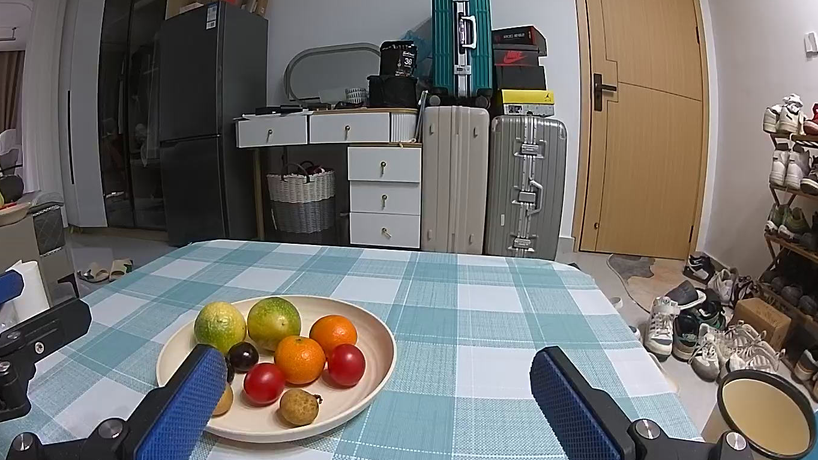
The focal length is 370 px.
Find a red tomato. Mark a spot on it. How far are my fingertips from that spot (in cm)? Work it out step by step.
Where the fingertips would meet: pixel (381, 351), depth ≈ 12.9 cm
Red tomato: pixel (346, 363), depth ≈ 26.1 cm
Ahead = object depth - fingertip depth = 26.1 - 12.9 = 13.2 cm
Right of the fingertips ≈ -2.5 cm
Down from the fingertips ≈ 4.7 cm
Straight-line distance = √(ahead² + right² + down²) = √(13.2² + (-2.5)² + 4.7²) = 14.2 cm
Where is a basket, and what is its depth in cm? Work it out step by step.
Location: (302, 198)
Edges: (269, 197), (334, 197)
Size in the image = 334 - 269 = 65 px
True size ≈ 33.2 cm
Distance = focal length · true size / size in the image = 370 · 33.2 / 65 = 189.0 cm
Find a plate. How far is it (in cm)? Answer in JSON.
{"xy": [249, 423], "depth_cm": 22.5}
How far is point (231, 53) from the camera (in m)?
1.691
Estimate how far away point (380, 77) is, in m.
1.566
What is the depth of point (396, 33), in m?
1.838
